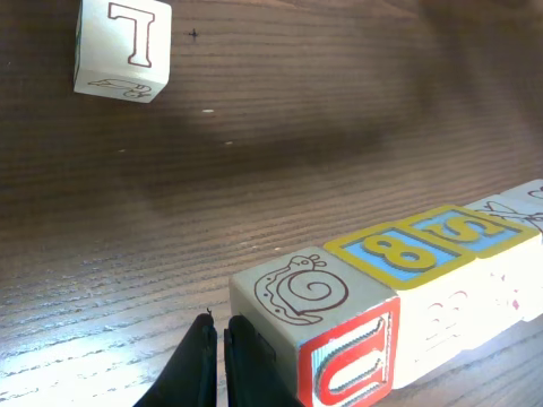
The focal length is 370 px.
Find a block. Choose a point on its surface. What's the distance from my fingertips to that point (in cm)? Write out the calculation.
Where the fingertips would meet: at (218, 334), depth ≈ 9.5 cm
Block: at (125, 26), depth ≈ 12.5 cm
Forward = object depth - fingertip depth = 12.5 - 9.5 = 3.0 cm
Right of the fingertips ≈ -3.2 cm
Down from the fingertips ≈ -9.5 cm
Straight-line distance = √(forward² + right² + down²) = √(3.0² + (-3.2)² + (-9.5)²) = 10.5 cm
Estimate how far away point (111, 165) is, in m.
0.150
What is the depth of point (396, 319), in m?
0.080
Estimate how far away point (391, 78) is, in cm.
22.5
